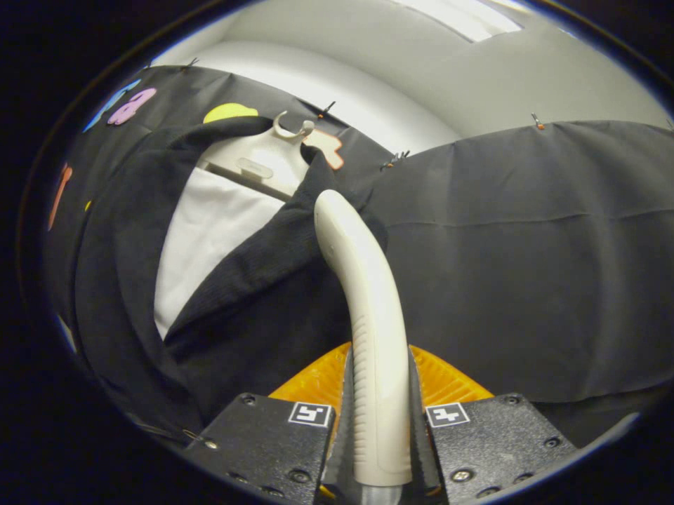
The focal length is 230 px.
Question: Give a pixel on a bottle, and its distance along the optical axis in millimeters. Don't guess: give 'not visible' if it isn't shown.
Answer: not visible

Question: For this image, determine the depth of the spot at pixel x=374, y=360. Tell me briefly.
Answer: Roughly 96 mm from the viewpoint.

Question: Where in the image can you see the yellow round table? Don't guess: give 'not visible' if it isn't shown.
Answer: not visible

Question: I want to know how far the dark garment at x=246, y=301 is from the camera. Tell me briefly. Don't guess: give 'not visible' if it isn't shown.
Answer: About 178 mm.

